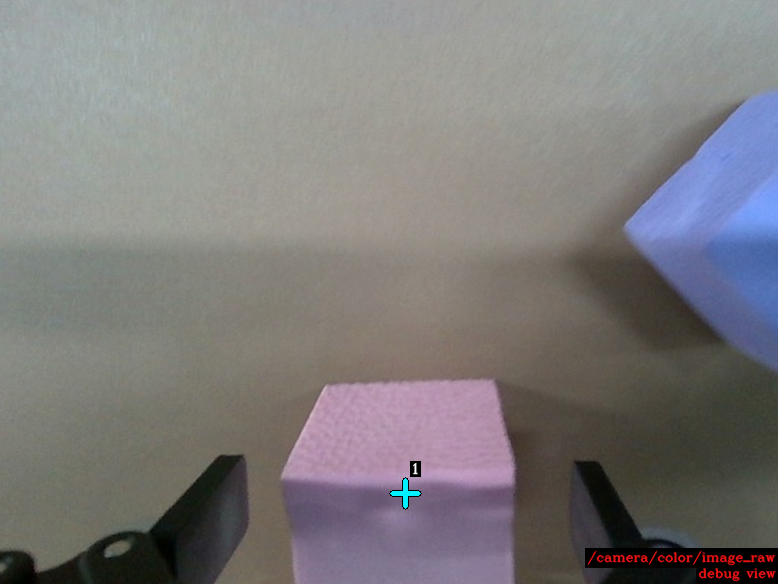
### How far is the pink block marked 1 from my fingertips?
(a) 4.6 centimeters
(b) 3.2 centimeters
(b)

